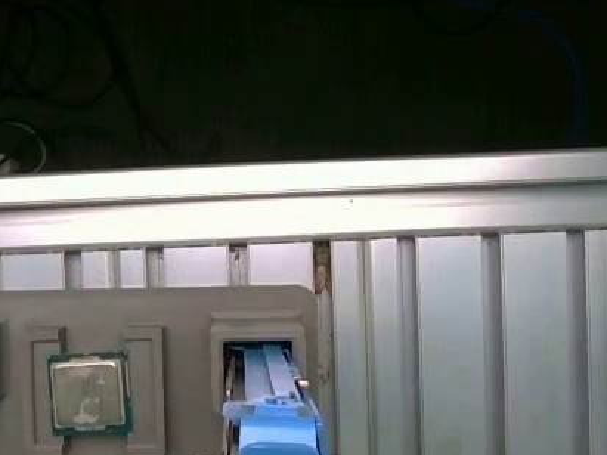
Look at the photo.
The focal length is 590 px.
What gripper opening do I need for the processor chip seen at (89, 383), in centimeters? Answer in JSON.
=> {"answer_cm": 3.4}
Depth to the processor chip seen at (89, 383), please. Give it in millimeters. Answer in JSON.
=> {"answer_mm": 260}
